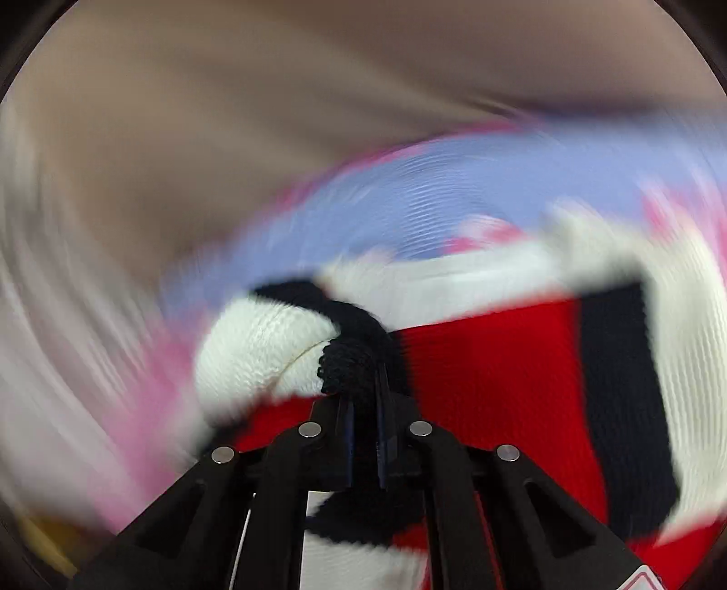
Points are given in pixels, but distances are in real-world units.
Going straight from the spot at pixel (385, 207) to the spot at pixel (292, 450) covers 10.4 inches.
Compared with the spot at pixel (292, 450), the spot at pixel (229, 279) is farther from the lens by 12.5 inches.
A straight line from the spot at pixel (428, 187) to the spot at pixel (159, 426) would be 18.3 inches long.
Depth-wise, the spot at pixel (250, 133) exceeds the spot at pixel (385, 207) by 3.1 inches.
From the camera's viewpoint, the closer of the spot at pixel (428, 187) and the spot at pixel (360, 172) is the spot at pixel (428, 187).
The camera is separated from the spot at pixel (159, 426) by 11.6 inches.
